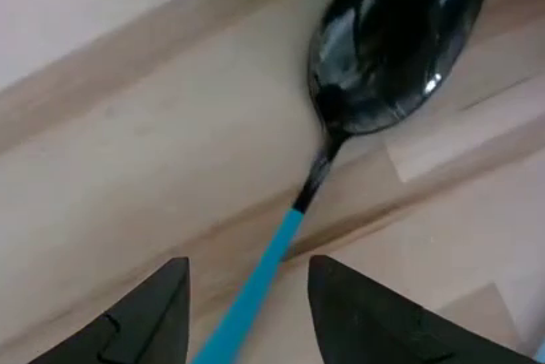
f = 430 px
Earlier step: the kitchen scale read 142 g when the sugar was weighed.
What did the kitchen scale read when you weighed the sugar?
The kitchen scale read 142 g.
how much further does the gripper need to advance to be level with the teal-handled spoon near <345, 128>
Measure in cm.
5.0 centimeters.
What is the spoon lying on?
A wooden surface
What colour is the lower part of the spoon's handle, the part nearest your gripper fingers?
Teal blue
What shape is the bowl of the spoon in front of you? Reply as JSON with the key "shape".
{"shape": "oval"}
